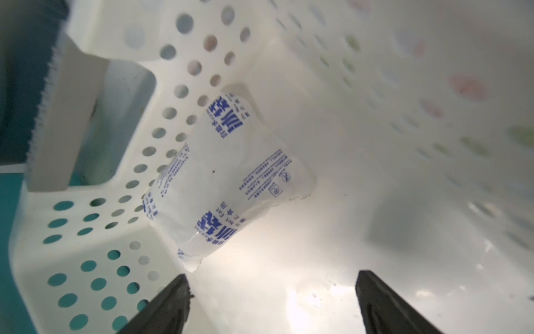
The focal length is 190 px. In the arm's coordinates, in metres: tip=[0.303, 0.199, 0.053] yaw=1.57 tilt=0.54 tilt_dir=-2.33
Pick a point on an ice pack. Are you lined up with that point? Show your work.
Ice pack: at (231, 173)
Going straight down, the gripper lands at: (293, 245)
Offset right in the image ≈ -0.029 m
Offset up in the image ≈ 0.049 m
Image right, in the arm's axes = (cos(yaw), sin(yaw)) = (cos(1.57), sin(1.57)) = (0.001, 1.000)
Image up, in the arm's axes = (-sin(yaw), cos(yaw)) = (-1.000, 0.001)
Move = offset right × image right + offset up × image up = -0.029 × (0.001, 1.000) + 0.049 × (-1.000, 0.001) = (-0.049, -0.029) m
Target = tip + move = (0.303, 0.199) + (-0.049, -0.029) = (0.254, 0.170) m
Length of the move = √((-0.049)² + (-0.029)²) = 0.057 m
Lined up (within 0.02 m)? 0.057 ≥ 0.02, so no
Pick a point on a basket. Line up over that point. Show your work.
Basket: at (95, 260)
Going straight down, the gripper lands at: (293, 245)
Offset right in the image ≈ -0.132 m
Offset up in the image ≈ -0.012 m
Image right, in the arm's axes = (cos(yaw), sin(yaw)) = (cos(1.57), sin(1.57)) = (0.001, 1.000)
Image up, in the arm's axes = (-sin(yaw), cos(yaw)) = (-1.000, 0.001)
Move = offset right × image right + offset up × image up = -0.132 × (0.001, 1.000) + (-0.012) × (-1.000, 0.001) = (0.012, -0.132) m
Target = tip + move = (0.303, 0.199) + (0.012, -0.132) = (0.315, 0.067) m
Length of the move = √(0.012² + (-0.132)²) = 0.133 m
Already lined up (within 0.02 m)? 0.133 ≥ 0.02, so no
